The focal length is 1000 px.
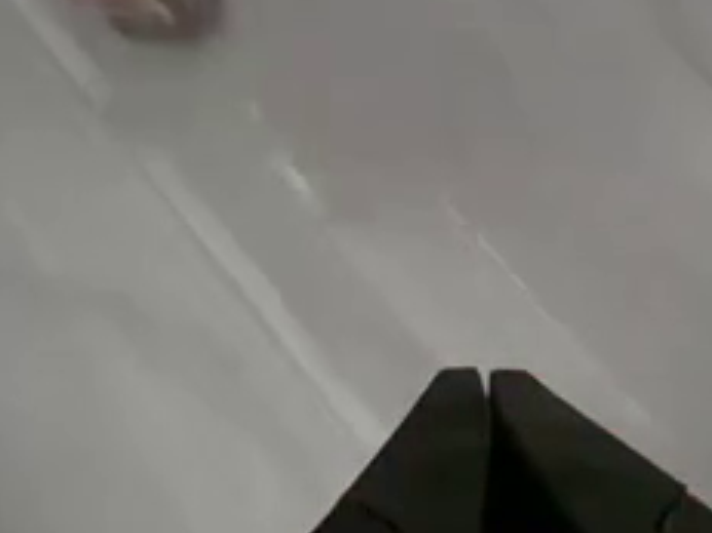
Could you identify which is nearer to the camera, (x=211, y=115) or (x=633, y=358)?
(x=633, y=358)

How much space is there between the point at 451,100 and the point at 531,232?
2.06 inches

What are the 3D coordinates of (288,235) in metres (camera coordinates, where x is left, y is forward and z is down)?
(0.022, 0.335, -0.010)

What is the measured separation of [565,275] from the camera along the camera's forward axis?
30.3 centimetres

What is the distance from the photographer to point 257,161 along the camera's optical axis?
34.4 centimetres

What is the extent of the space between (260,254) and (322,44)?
75 mm

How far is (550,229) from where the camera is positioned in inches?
12.08

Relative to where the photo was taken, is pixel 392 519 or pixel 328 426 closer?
pixel 392 519

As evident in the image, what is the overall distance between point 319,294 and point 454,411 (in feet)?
0.772

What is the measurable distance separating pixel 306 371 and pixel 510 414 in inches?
9.24

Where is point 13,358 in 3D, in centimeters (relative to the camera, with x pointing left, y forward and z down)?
(12.1, 36.1, 3.3)

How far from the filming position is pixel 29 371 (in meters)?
0.358

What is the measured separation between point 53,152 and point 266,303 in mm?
105

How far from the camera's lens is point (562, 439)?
0.283 ft

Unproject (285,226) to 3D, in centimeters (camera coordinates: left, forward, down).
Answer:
(2.3, 33.6, -1.3)

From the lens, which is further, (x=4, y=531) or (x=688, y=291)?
(x=4, y=531)

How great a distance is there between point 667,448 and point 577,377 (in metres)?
0.032

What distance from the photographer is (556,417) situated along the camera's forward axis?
9.2cm

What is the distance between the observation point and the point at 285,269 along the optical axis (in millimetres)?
333

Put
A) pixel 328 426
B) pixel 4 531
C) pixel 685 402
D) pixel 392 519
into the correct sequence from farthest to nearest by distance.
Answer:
pixel 4 531, pixel 328 426, pixel 685 402, pixel 392 519

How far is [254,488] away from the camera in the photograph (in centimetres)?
32.3

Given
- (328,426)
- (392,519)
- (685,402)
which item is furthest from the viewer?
(328,426)

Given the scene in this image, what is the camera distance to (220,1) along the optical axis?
1.186ft
